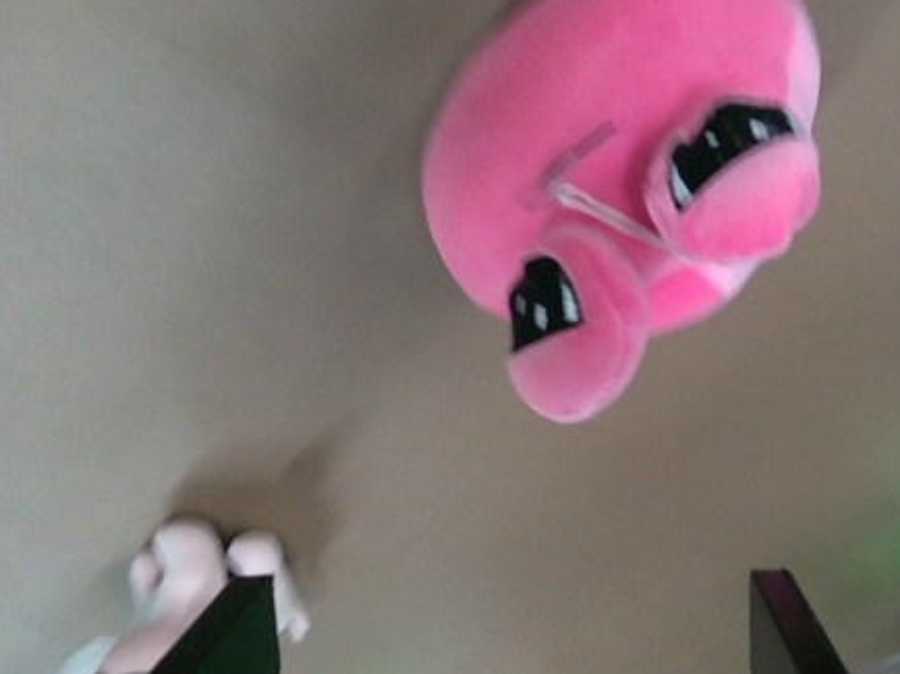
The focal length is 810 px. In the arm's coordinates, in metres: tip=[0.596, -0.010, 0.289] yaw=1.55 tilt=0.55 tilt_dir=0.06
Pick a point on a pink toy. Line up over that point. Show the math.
Pink toy: pixel (614, 144)
Going straight down, the gripper lands at: (508, 161)
Gap right in the picture: about 0.039 m
Gap up in the picture: about 0.014 m
Picture right, in the arm's axes = (cos(yaw), sin(yaw)) = (cos(1.55), sin(1.55)) = (0.021, 1.000)
Picture up, in the arm's axes = (-sin(yaw), cos(yaw)) = (-1.000, 0.021)
Move = gap right * picture right + gap up * picture up = 0.039 * (0.021, 1.000) + 0.014 * (-1.000, 0.021) = (-0.013, 0.039) m
New position = tip + move = (0.596, -0.010) + (-0.013, 0.039) = (0.583, 0.029) m
Distance to move = sqrt((-0.013)^2 + 0.039^2) = 0.041 m
Lined up before the move (within 0.02 m)? 0.041 >= 0.02, so no
